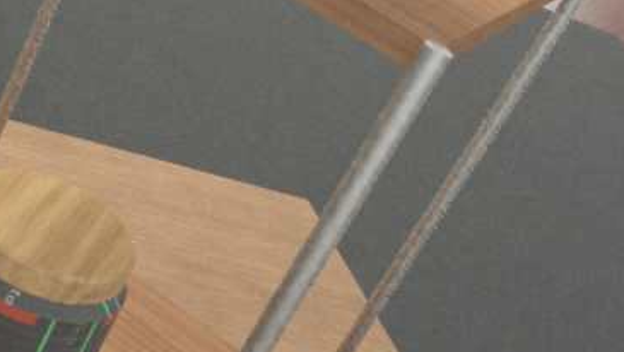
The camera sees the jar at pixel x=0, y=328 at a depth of 0.50 m.
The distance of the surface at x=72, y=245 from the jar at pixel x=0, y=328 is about 0.05 m.
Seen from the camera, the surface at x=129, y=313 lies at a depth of 0.74 m.
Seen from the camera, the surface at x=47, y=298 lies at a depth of 0.50 m.
